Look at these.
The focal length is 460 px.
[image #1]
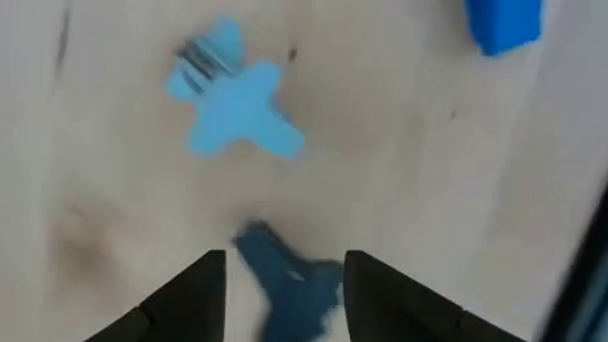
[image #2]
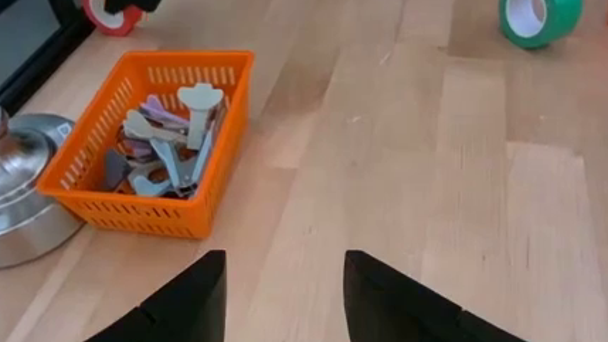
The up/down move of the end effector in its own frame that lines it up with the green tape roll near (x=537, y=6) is 7.0 centimeters up.
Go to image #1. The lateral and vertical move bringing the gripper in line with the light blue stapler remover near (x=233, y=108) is 1.3 centimeters to the left and 2.9 centimeters up.
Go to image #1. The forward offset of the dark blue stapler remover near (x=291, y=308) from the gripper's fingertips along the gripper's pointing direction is 5.7 centimeters.
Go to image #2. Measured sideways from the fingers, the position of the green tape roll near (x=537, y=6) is 23.1 centimeters to the right.
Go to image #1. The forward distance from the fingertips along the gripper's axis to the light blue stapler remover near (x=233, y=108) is 5.3 centimeters.
